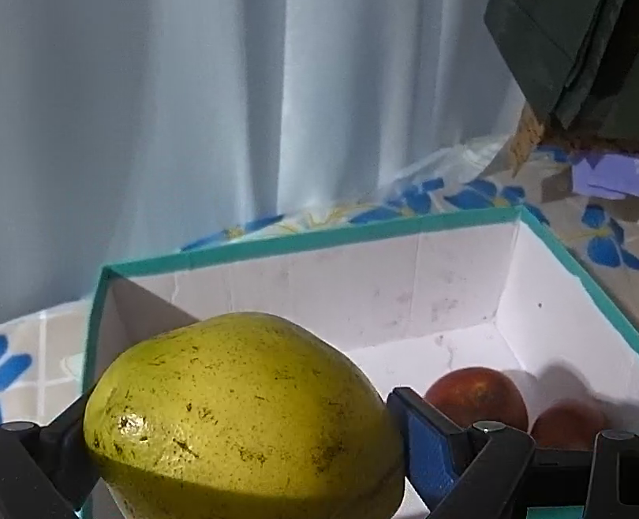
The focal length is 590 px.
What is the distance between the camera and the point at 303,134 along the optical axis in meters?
0.536

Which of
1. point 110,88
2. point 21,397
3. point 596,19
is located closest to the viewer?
point 596,19

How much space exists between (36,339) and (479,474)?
42.9 cm

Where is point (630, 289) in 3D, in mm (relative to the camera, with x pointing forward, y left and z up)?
(476, -279, -27)

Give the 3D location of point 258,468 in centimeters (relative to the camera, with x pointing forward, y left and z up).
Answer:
(9.8, 1.0, -3.6)

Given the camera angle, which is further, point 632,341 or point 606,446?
point 632,341

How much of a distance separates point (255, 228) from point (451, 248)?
0.717 ft

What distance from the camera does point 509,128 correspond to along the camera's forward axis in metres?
0.659

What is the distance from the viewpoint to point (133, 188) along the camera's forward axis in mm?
477

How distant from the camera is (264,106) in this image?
506 millimetres

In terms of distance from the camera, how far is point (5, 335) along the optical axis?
434 mm

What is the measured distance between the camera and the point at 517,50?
17.71 inches

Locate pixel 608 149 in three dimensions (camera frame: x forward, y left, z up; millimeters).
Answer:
(462, -252, 93)

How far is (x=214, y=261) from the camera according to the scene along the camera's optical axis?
356 millimetres

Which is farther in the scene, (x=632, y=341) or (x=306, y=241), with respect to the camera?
(x=306, y=241)

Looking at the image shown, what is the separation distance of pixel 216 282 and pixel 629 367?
0.829 feet

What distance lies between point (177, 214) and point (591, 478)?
0.473 meters

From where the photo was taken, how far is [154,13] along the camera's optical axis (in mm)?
407

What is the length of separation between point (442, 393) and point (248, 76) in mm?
302

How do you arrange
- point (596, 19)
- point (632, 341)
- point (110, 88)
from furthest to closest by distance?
point (110, 88), point (596, 19), point (632, 341)

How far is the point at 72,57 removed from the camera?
1.256 ft

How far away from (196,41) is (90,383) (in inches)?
11.24

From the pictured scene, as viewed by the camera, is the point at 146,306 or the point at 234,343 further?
the point at 146,306
